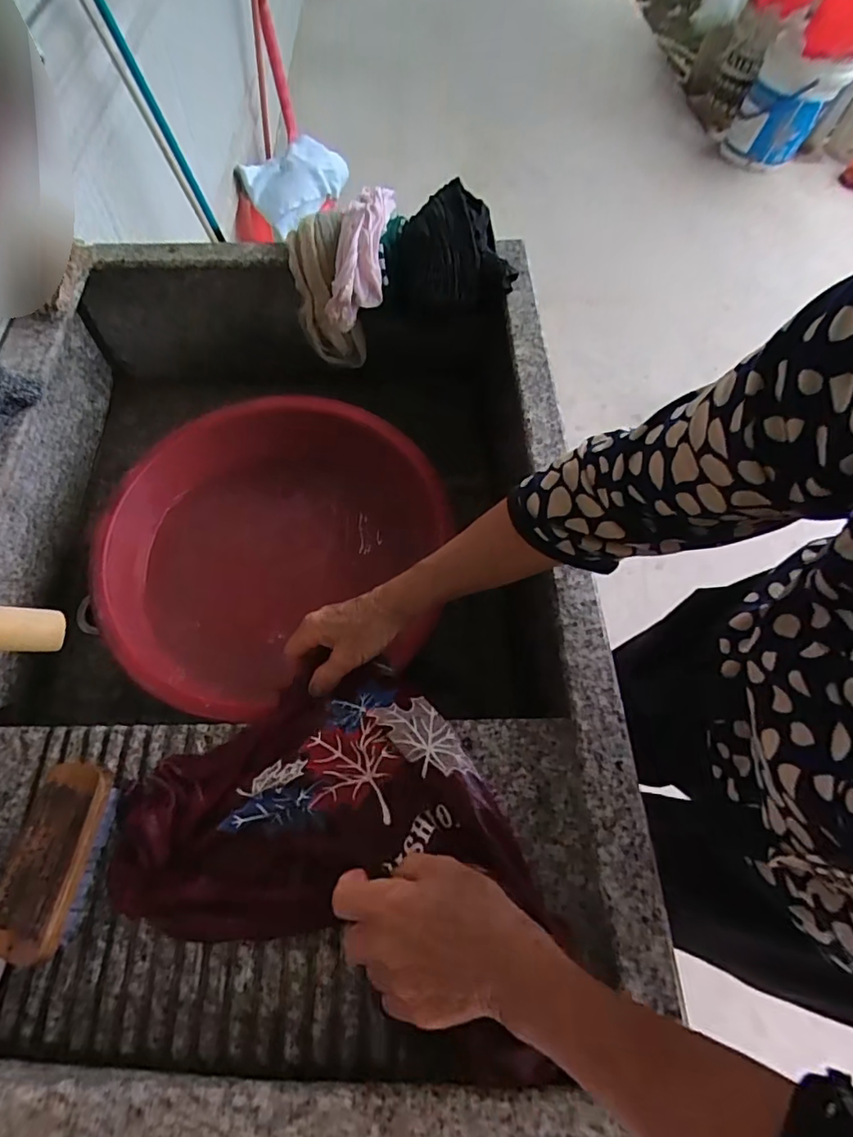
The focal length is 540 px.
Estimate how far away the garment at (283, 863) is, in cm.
40.8
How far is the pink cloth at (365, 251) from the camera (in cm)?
62.2
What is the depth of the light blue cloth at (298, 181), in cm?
153.8
